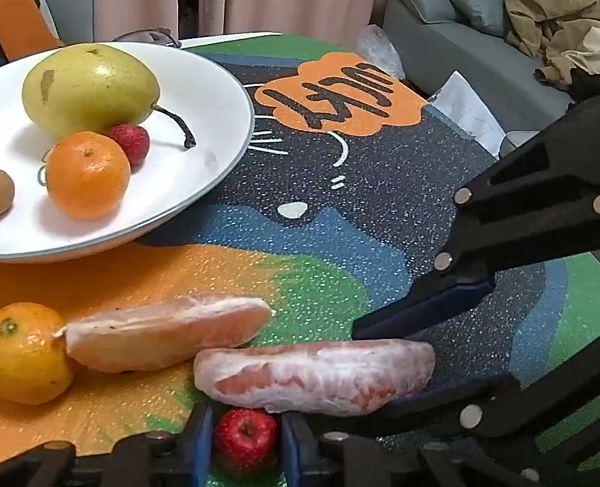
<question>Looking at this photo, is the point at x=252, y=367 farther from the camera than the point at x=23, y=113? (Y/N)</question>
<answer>N</answer>
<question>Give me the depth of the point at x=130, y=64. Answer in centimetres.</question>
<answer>23.5 cm</answer>
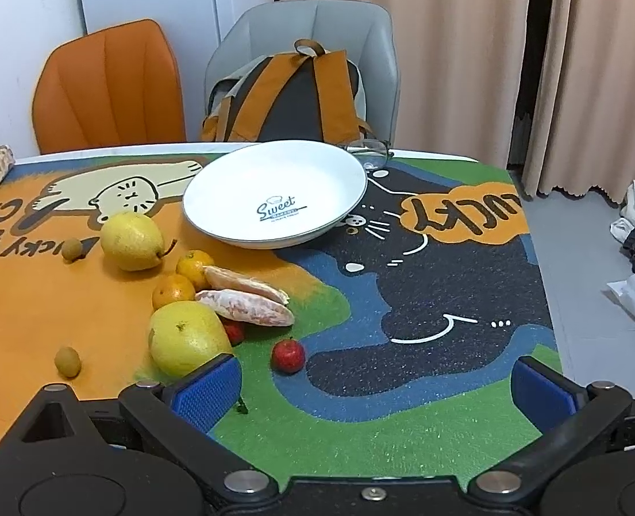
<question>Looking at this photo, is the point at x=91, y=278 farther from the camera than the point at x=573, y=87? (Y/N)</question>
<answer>N</answer>
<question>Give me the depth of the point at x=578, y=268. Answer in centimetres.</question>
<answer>139.7 cm</answer>
